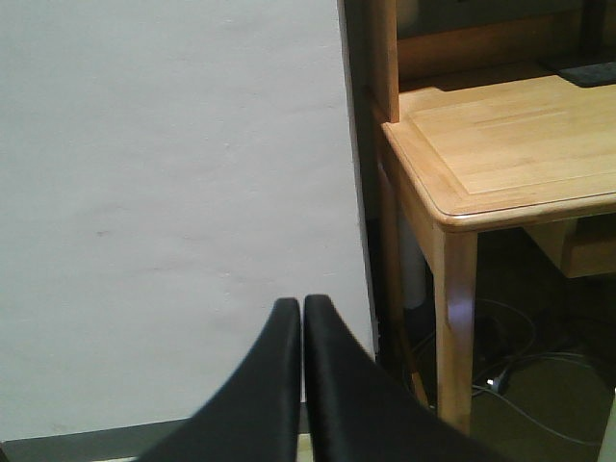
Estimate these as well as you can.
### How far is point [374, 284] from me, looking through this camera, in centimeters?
125.4 centimeters

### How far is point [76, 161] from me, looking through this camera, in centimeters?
77.7 centimeters

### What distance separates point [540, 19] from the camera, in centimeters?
90.5 centimeters

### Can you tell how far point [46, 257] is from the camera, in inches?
34.2 inches

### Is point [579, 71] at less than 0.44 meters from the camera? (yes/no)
No

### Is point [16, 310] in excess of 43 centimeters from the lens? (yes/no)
Yes

